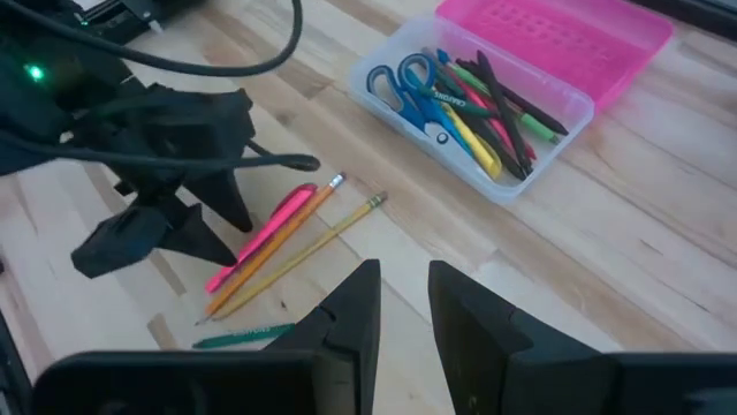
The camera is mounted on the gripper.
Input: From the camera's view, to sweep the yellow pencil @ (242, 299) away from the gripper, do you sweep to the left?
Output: yes
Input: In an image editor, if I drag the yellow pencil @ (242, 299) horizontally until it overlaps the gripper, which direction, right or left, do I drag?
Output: right
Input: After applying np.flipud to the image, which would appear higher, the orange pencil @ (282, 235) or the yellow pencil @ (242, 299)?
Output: the yellow pencil
